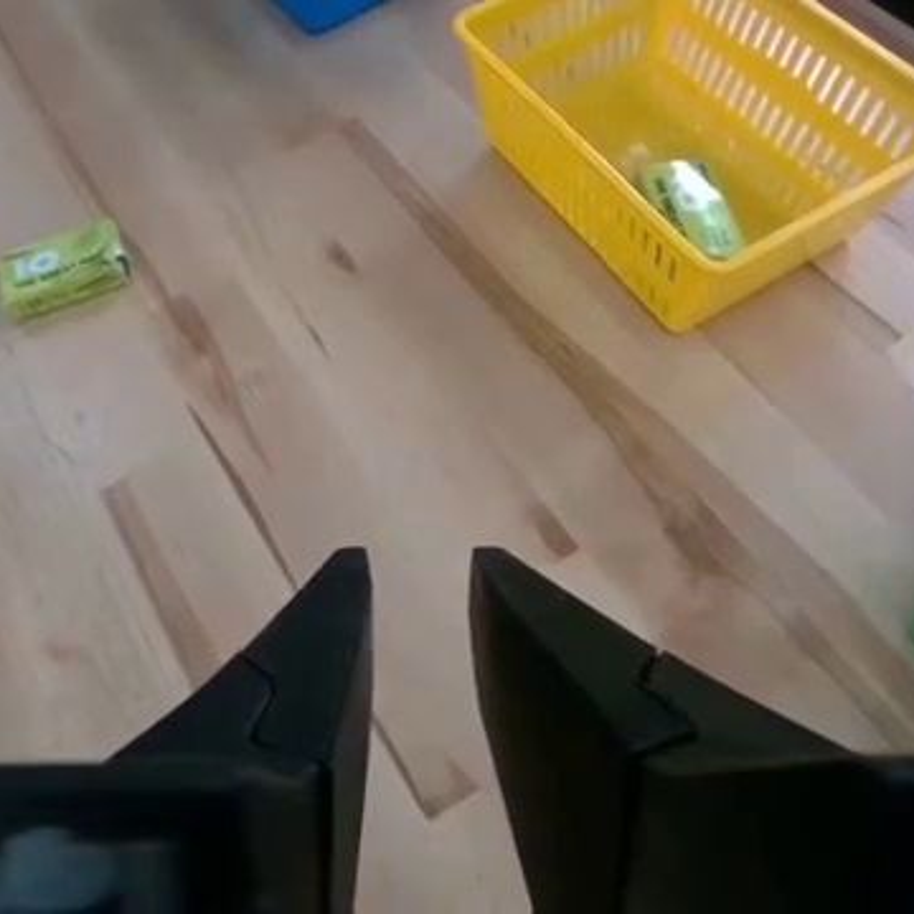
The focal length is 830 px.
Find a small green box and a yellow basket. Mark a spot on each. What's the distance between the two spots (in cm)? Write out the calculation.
Small green box: pixel (62, 270), depth ≈ 33.6 cm
Yellow basket: pixel (732, 85), depth ≈ 33.7 cm
Offset in the image plane ≈ 28.5 cm
Depth offset = 33.7 − 33.6 = 0.1 cm
Distance = √(offset in the image plane² + depth offset²) = √(28.5² + 0.1²) = 28.5 cm
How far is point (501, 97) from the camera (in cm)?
31.5
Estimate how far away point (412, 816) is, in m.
0.24
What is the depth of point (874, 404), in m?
0.28
